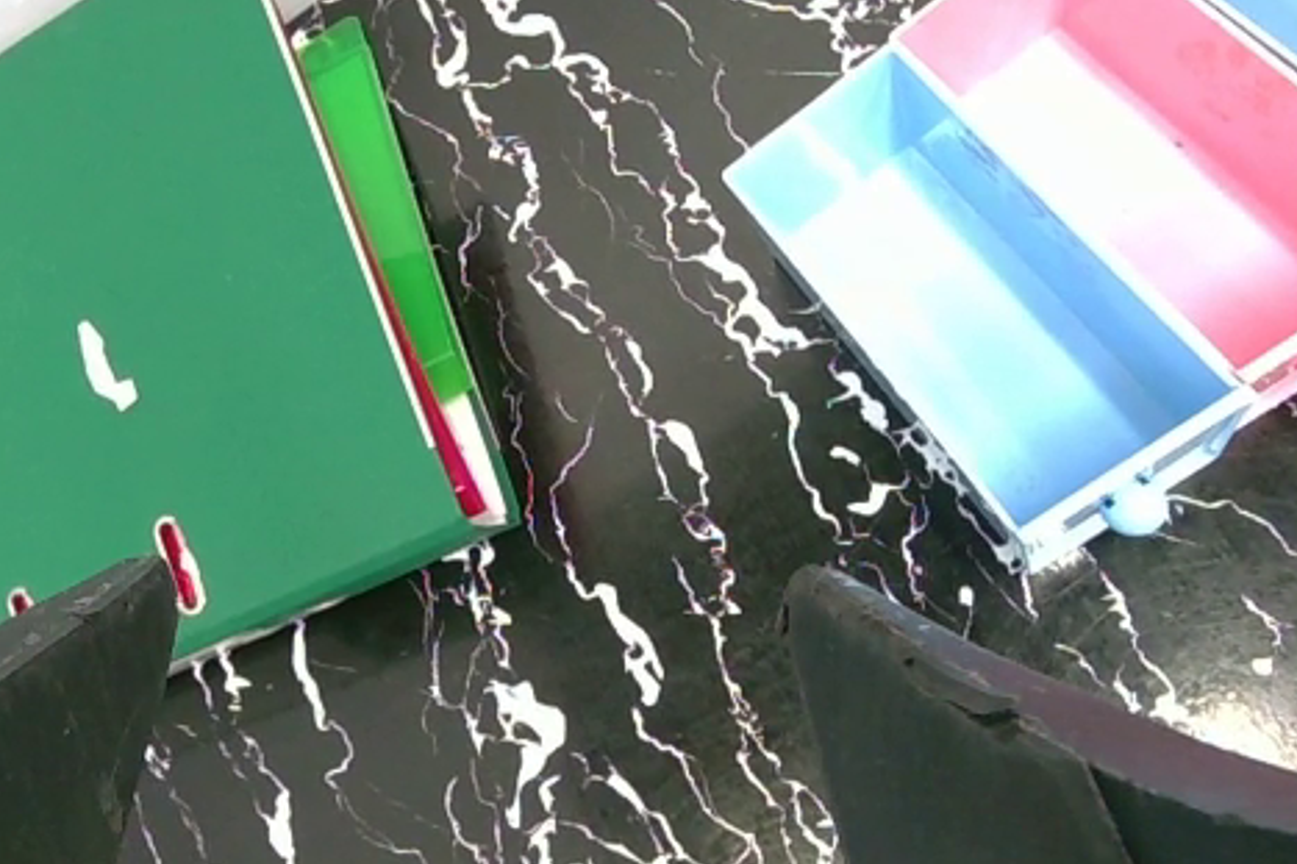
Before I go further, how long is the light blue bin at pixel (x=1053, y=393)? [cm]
~18.3 cm
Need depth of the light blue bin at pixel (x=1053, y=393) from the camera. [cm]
~38.7 cm
